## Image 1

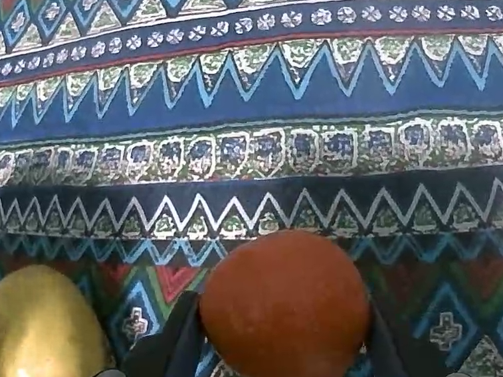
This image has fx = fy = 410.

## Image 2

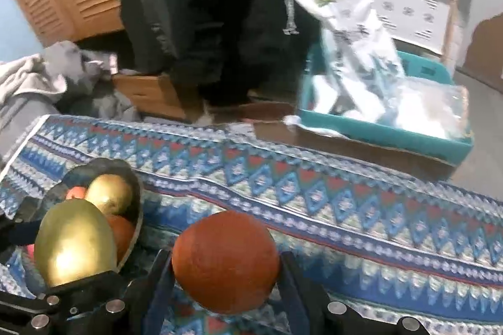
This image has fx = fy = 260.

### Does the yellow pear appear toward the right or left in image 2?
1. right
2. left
2. left

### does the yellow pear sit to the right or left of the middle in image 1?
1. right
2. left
2. left

